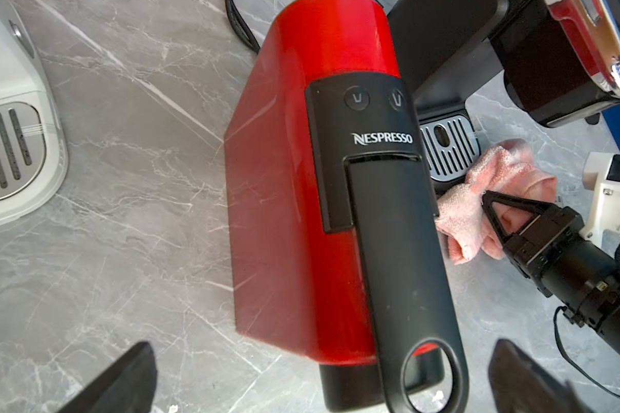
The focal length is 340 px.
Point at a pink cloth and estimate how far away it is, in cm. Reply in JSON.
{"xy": [505, 171], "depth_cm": 38.5}
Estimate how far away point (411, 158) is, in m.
0.172
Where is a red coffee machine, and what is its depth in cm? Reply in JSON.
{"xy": [341, 286], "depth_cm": 15.3}
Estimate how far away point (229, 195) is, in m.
0.323
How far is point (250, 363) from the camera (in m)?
0.295
